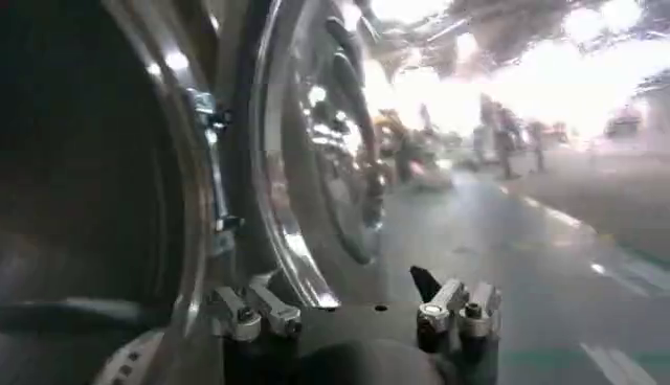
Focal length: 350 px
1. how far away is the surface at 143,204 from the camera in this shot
530 millimeters
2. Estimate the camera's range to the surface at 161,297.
506 millimeters
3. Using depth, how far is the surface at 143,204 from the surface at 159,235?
56 millimeters
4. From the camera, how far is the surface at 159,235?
522 millimeters
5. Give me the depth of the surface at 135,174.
532 millimeters
